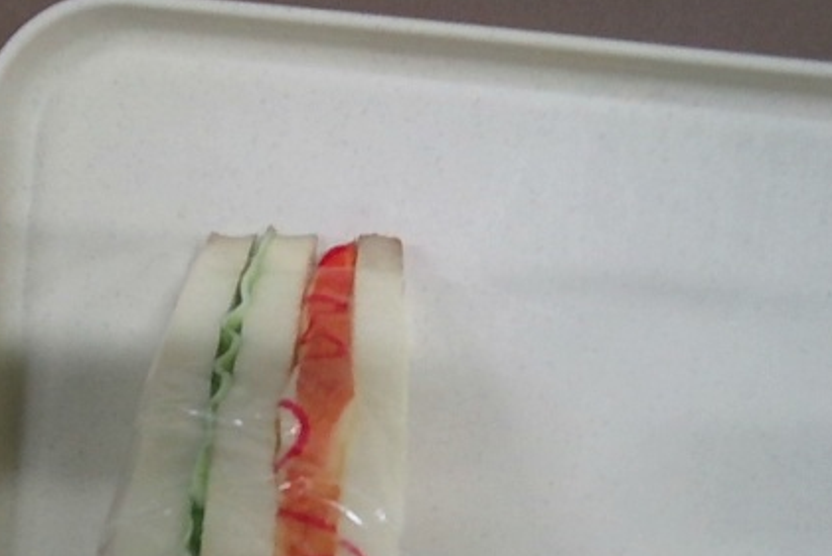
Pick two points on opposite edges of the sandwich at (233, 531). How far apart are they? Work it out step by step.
Actual size ≈ 5.0 cm
Edges: (105, 531), (402, 531)
Apparent size = 402 - 105 = 297 px
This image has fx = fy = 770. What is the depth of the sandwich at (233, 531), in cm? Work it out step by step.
Distance from the camera = focal length * actual size / apparent size = 770 * 5.0 / 297 = 13.0 cm
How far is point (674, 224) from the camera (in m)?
0.192
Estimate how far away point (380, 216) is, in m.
0.191
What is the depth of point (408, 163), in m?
0.191
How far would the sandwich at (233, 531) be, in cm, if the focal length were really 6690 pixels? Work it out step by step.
Distance from the camera = focal length * actual size / apparent size = 6690 * 5.0 / 297 = 112.6 cm
